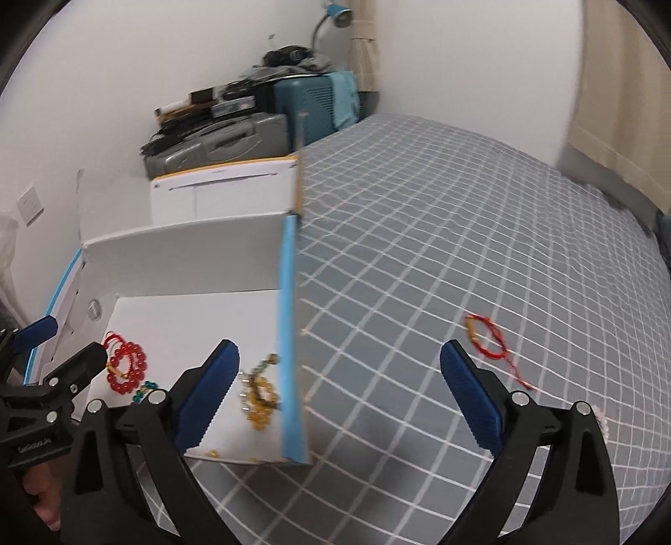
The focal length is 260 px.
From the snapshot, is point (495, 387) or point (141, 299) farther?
point (141, 299)

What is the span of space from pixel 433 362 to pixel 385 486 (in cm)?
15.1

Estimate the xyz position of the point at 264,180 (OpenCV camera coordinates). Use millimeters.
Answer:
(-152, -181, 466)

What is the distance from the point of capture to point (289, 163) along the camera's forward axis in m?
0.47

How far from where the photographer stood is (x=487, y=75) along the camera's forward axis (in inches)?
25.78

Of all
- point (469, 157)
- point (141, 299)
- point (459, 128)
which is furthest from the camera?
point (459, 128)

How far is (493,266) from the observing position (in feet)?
1.32

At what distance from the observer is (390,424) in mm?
223

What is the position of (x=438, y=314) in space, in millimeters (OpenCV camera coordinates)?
(128, 54, 326)

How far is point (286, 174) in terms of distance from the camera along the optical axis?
1.538 ft

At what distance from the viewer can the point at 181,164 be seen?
518mm

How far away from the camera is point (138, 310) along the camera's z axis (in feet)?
1.01

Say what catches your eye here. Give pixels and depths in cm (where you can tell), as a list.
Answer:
- red cord bracelet (488, 342)
- checked bedspread (440, 234): 46.5 cm
- pale bead bracelet (601, 419)
- curtain (620, 92)

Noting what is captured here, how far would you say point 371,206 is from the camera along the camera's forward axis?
526 millimetres

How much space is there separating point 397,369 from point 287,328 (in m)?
0.15

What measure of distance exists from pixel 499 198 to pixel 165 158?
2.898 feet

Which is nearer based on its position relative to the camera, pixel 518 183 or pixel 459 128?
pixel 518 183

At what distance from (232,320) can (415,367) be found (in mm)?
232
